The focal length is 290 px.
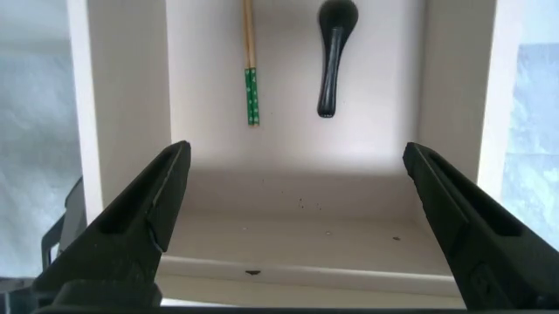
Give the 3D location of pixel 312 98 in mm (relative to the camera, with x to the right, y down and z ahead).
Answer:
(46, -76, 380)

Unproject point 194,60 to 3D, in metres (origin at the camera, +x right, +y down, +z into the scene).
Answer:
(-0.113, -0.130, 0.387)

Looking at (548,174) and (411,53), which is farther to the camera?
(548,174)

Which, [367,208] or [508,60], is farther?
[367,208]

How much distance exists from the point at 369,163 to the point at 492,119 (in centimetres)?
16.0

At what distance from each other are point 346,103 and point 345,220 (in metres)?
0.159

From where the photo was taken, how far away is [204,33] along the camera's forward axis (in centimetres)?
37.9

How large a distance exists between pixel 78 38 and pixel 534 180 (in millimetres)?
912

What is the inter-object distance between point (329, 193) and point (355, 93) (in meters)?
0.139

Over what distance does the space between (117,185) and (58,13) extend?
260 millimetres

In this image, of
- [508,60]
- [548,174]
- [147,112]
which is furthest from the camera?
[548,174]

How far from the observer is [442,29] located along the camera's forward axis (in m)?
0.315

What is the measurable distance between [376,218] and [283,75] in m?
0.232

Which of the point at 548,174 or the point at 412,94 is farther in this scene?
the point at 548,174

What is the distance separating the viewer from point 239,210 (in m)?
0.412

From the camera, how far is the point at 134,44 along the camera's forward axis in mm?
315

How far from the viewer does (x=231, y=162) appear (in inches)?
15.92

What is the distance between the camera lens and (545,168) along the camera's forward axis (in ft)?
2.190

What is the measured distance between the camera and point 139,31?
0.324 m

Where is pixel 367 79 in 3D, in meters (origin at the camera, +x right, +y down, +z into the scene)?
(0.117, -0.099, 0.371)

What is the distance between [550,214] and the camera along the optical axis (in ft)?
2.225

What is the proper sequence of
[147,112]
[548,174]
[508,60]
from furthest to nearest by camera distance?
[548,174] > [147,112] > [508,60]

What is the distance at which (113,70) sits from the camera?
283 mm
